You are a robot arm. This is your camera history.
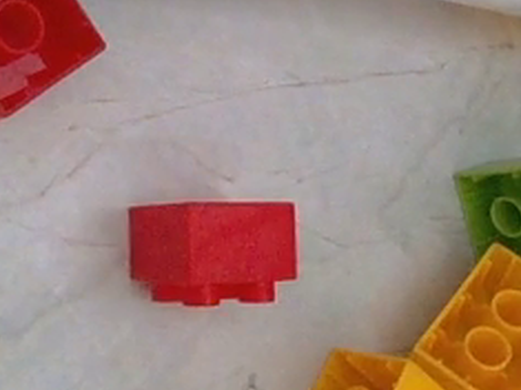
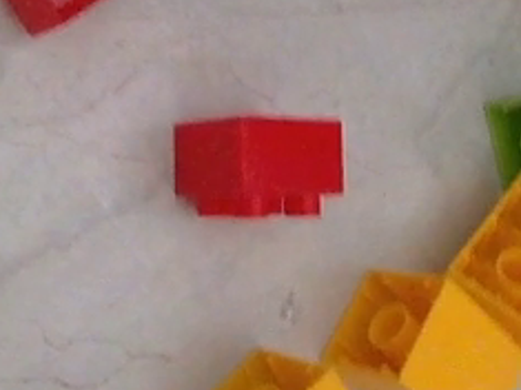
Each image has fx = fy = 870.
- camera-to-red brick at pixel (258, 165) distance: 207 mm.
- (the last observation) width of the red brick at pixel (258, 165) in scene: 24 mm.
